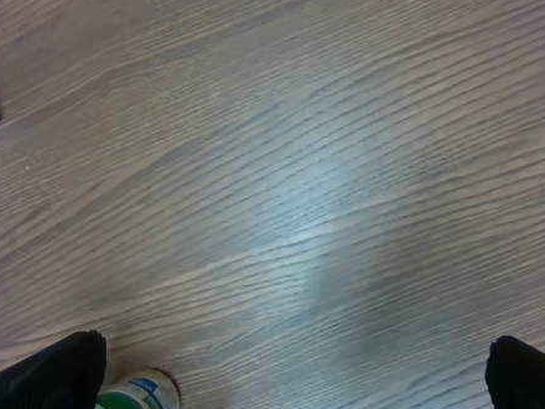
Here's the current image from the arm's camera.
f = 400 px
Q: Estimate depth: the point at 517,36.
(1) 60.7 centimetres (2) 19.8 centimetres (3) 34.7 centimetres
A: (3)
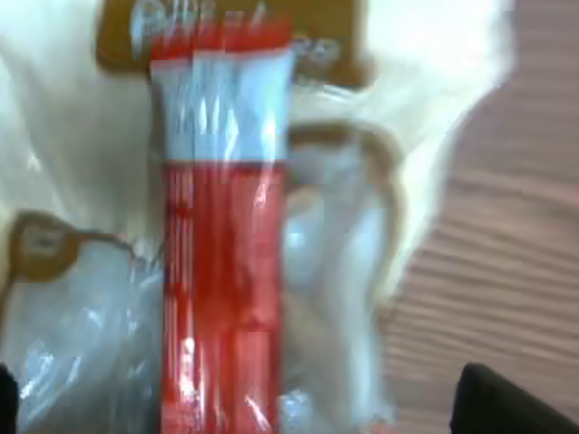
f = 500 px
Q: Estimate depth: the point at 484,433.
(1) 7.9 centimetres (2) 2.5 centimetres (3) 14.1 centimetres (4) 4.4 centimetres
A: (1)
